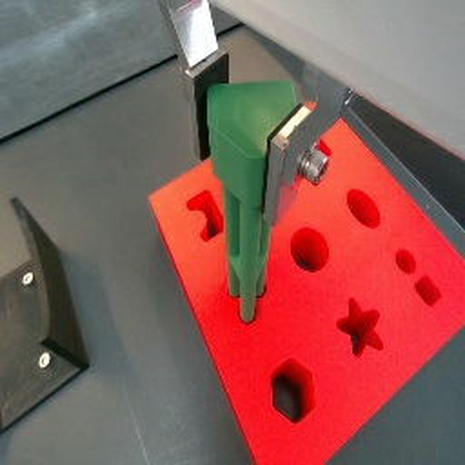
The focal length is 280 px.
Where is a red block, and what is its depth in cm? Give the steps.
Location: (362, 289)
Opposite edges: (203, 337), (443, 238)
Size in pixels = √((443 − 203)² + (337 − 238)²) = 260 px
Actual size ≈ 23.1 cm
Depth = focal length × actual size ÷ size in pixels = 280 × 23.1 ÷ 260 = 24.9 cm
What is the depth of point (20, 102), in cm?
39.5
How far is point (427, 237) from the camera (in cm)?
26.3
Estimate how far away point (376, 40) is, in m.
0.06
